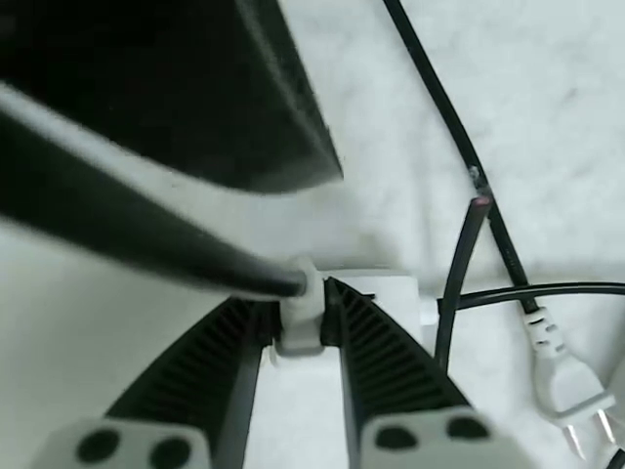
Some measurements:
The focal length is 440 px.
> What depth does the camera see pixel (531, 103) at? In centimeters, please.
13.6 cm
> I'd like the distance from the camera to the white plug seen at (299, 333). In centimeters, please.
12.4 cm
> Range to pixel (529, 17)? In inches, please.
5.2 in
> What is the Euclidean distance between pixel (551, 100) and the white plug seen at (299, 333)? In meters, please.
0.104 m
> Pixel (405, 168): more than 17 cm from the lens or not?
No
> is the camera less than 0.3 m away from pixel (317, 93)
Yes
